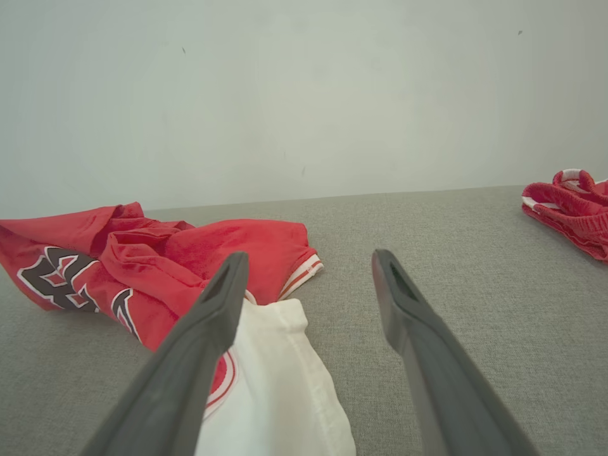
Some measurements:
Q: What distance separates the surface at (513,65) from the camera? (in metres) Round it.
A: Roughly 0.50m.
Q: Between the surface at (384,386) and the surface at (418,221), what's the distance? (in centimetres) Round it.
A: Best guess: 22cm.
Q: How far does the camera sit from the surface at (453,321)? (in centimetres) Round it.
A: It's roughly 23cm from the lens.
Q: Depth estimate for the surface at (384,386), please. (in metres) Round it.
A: 0.19m or so.
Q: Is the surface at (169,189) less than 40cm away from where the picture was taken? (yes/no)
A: No
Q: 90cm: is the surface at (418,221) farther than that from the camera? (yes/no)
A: No
